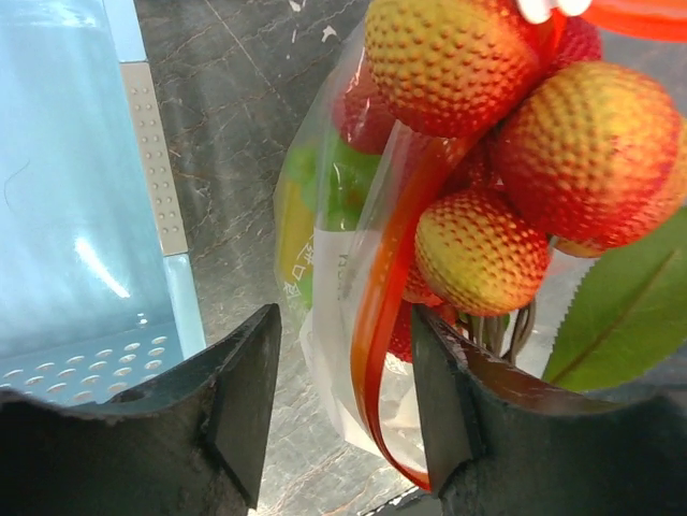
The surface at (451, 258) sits 10 cm from the camera.
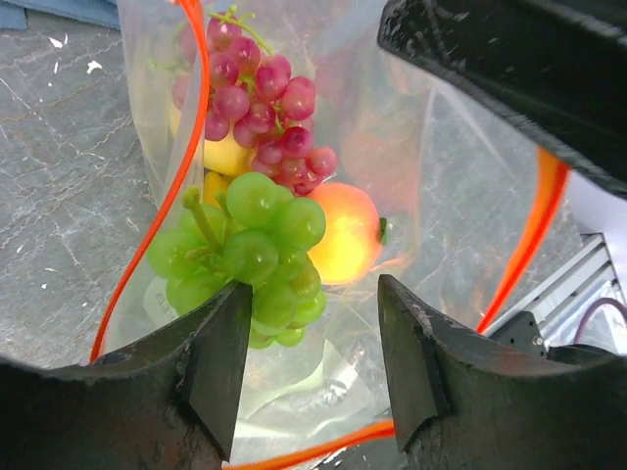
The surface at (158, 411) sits 6 cm from the camera.
